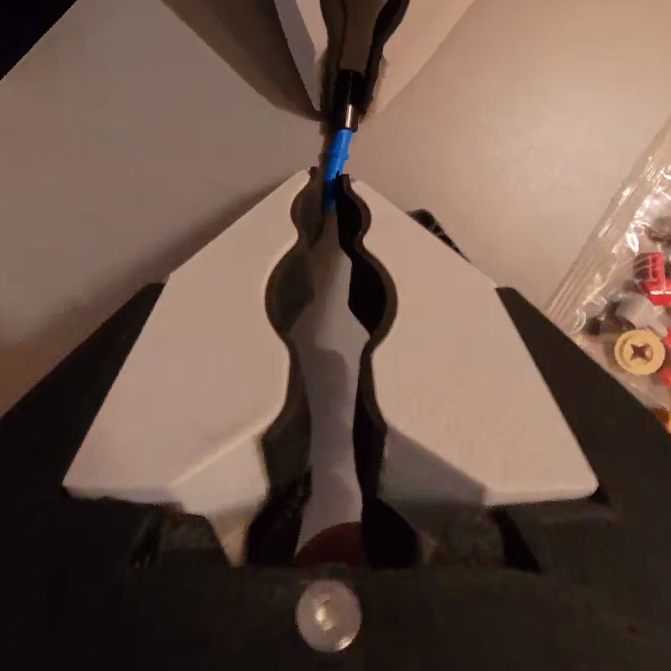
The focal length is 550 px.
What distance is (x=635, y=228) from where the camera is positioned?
0.525 ft

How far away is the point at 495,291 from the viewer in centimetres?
9.4

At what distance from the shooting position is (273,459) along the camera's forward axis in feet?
0.24

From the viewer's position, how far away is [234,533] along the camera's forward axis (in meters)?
0.08

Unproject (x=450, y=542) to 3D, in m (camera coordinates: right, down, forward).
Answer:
(0.012, 0.021, 0.064)

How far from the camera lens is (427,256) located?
0.331 feet

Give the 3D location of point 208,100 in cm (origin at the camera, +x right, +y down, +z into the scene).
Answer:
(-3.5, -6.6, 14.3)

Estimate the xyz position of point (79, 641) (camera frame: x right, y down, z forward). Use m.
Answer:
(-0.022, 0.025, 0.053)

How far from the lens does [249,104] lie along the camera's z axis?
0.14 m

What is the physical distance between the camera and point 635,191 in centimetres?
15.8

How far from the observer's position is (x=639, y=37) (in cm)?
14.9

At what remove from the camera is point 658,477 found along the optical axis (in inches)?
2.74
